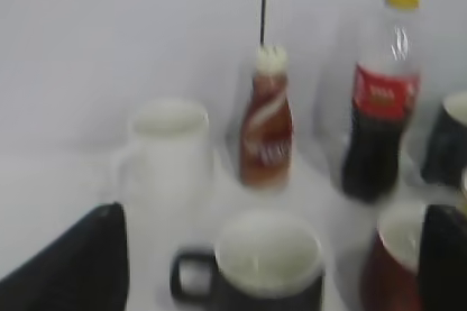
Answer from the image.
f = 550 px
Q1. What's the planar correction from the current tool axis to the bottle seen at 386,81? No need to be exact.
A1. right by 114 mm / down by 98 mm

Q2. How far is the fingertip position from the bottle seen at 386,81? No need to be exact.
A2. roughly 411 mm

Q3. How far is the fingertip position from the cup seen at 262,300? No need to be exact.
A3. roughly 275 mm

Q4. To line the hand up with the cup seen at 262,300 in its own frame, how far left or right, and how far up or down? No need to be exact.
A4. left by 1 mm / down by 190 mm

